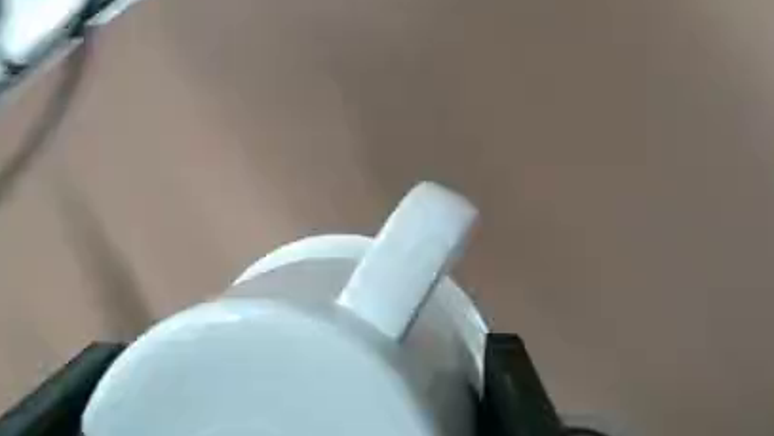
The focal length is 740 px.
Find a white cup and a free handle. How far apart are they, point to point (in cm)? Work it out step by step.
White cup: pixel (290, 419), depth ≈ 11.2 cm
Free handle: pixel (425, 237), depth ≈ 13.1 cm
Gap in the image plane ≈ 3.3 cm
Depth gap = 13.1 − 11.2 = 1.9 cm
Straight-line distance = √(gap in the image plane² + depth gap²) = √(3.3² + 1.9²) = 3.8 cm
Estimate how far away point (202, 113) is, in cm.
42.4
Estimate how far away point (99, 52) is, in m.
0.436
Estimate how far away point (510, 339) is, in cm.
14.0
